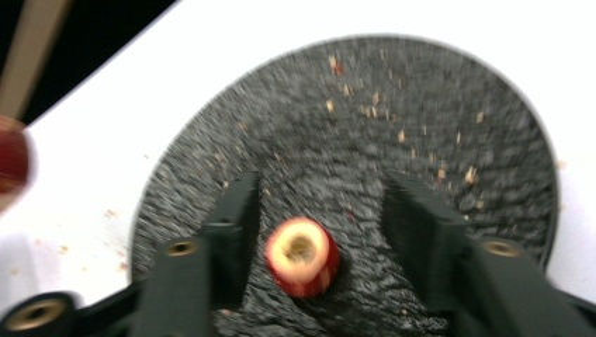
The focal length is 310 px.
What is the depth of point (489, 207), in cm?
11.5
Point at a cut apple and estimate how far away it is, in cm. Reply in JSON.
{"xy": [301, 247], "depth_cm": 12.6}
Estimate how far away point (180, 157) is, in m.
0.206
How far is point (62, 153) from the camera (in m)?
0.332
